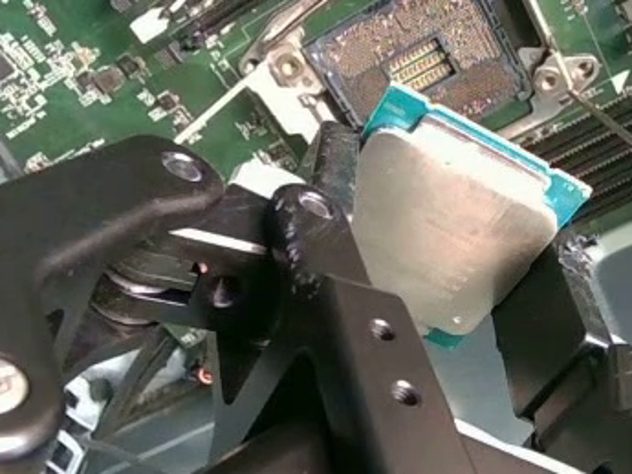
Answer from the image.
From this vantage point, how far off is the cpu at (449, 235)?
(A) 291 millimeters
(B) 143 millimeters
(B)
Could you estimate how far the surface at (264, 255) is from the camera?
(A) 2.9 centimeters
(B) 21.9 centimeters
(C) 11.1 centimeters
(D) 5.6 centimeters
(C)
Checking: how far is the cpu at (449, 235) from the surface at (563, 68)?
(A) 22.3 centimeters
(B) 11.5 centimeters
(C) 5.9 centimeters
(B)
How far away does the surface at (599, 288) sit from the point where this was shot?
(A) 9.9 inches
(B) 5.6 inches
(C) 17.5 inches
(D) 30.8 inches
(A)
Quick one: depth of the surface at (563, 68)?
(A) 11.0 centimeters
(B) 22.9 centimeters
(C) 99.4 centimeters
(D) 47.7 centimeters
(B)
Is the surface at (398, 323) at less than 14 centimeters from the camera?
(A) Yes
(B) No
(A)
